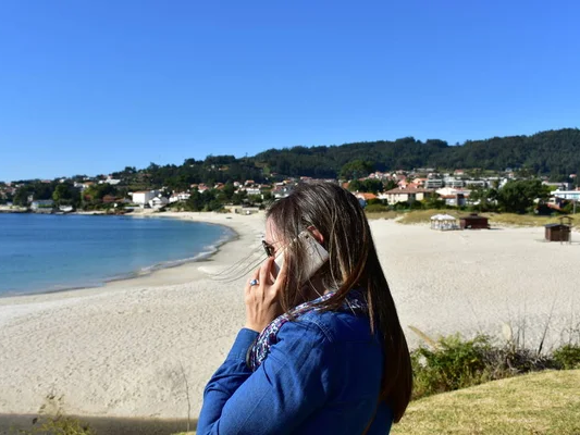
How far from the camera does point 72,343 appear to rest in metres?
10.6

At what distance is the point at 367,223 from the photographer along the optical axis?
1346 mm

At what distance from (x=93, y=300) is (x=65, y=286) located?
5.29 meters

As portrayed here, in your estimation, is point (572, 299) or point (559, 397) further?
point (572, 299)

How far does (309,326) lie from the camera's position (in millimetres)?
1098

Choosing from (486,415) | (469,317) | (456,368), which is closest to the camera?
(486,415)

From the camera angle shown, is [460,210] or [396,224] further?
[460,210]

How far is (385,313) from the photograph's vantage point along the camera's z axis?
4.08 feet

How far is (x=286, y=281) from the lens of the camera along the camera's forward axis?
4.17 ft

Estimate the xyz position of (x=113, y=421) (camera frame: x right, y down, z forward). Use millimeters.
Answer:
(-2367, 2740, 6770)

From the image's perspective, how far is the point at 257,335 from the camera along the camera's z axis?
50.5 inches

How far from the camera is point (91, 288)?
19.1 meters

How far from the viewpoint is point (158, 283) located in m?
19.9

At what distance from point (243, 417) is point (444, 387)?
554cm

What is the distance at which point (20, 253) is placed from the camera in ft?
112

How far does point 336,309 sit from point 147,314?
41.8 feet

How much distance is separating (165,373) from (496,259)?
1727cm

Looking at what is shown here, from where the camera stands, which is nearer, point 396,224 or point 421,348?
point 421,348

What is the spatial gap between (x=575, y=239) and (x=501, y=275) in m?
16.4

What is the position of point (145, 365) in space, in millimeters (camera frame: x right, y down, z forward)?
(-2539, 2605, 8856)

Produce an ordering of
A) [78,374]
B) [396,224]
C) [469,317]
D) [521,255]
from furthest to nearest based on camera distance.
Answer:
[396,224]
[521,255]
[469,317]
[78,374]

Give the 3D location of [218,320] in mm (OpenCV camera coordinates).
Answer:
(-1716, 2455, 12098)

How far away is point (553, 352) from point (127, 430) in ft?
19.0
